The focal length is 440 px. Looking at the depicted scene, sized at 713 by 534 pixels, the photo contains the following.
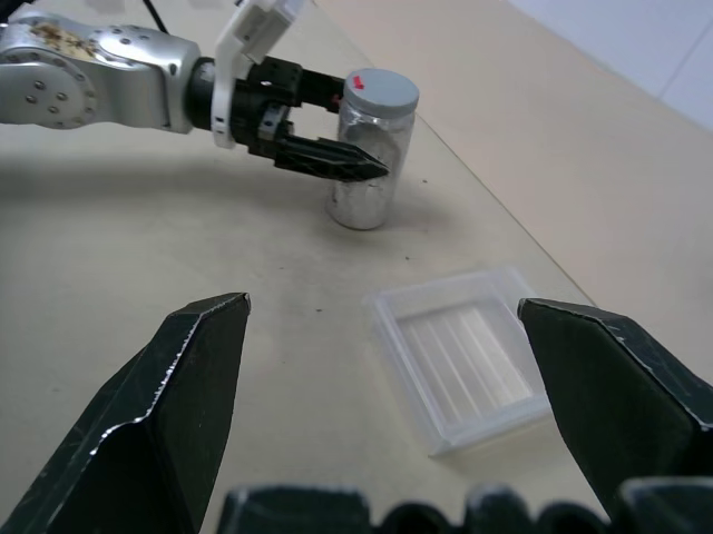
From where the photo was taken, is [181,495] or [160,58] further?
[160,58]

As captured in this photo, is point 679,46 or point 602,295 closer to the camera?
point 602,295

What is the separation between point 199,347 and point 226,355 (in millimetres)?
16

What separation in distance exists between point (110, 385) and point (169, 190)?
309mm

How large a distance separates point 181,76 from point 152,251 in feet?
0.38

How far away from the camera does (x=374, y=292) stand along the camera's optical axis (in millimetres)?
308

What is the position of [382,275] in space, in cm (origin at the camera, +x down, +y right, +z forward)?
(0.6, 2.3, 32.0)

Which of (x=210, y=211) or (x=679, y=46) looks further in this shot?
(x=679, y=46)

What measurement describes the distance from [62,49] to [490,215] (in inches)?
13.01

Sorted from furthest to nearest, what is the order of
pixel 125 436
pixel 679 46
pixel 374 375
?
1. pixel 679 46
2. pixel 374 375
3. pixel 125 436

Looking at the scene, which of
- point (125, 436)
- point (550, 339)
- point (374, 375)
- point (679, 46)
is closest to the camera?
point (125, 436)

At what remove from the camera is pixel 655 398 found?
62 mm

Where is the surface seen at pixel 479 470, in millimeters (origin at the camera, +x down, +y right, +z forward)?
(108, 68, 232)

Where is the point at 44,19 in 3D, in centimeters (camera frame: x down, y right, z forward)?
(-15.1, -18.7, 26.5)

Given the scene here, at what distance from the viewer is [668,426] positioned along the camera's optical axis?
0.198 feet

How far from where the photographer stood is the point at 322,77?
0.31m

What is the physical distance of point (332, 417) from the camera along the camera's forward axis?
24.2 centimetres

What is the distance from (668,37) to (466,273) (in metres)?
0.51

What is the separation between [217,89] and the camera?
0.27 metres

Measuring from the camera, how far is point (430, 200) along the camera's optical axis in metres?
0.39

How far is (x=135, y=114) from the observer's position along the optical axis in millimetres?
291

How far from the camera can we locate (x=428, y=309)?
0.30m

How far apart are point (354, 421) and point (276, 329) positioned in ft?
0.24
